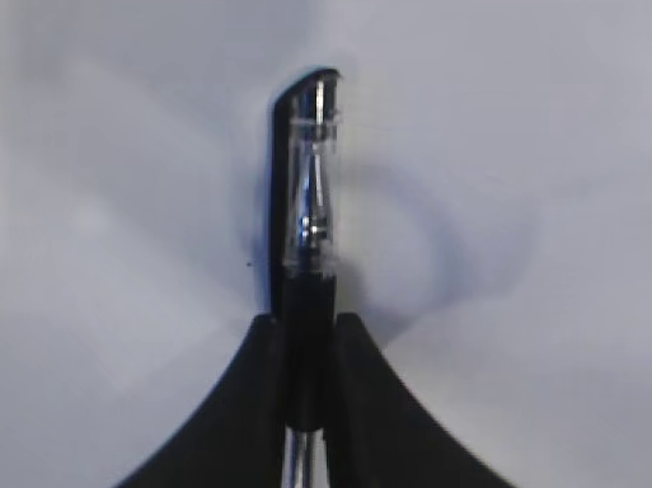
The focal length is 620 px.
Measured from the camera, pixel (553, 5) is 4.1 inches away.
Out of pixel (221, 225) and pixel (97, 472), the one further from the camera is pixel (97, 472).
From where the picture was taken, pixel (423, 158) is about 4.5 inches away.
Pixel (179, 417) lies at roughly 5.4 inches from the camera.
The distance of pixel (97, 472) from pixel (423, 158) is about 4.0 inches.
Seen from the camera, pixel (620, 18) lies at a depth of 4.1 inches.
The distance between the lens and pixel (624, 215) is 4.5 inches.
